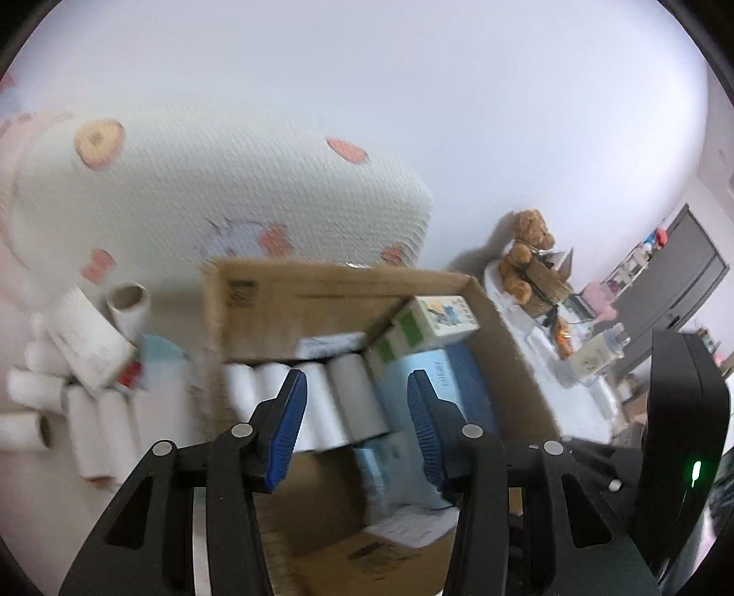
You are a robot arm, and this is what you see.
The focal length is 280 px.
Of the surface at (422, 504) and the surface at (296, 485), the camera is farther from the surface at (296, 485).
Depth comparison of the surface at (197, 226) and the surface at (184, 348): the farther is the surface at (184, 348).
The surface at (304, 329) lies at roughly two hundred fifty-six millimetres from the camera.
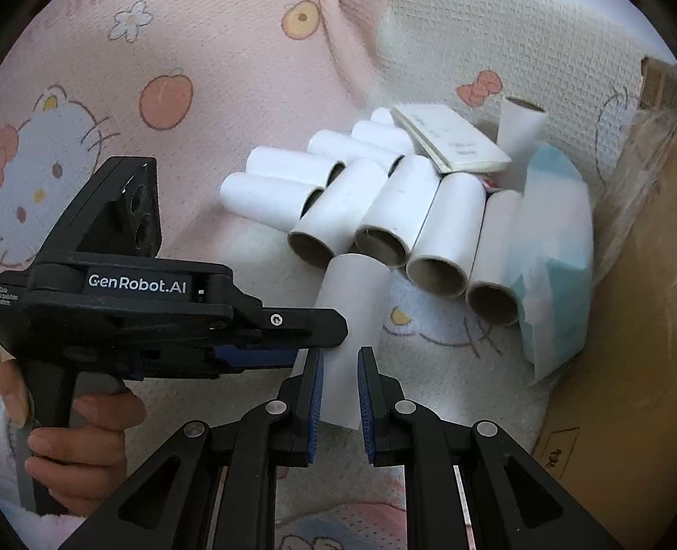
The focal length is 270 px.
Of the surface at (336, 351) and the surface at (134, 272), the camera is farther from the surface at (336, 351).
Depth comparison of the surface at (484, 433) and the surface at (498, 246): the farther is the surface at (498, 246).
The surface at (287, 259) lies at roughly two hundred twenty millimetres from the camera.
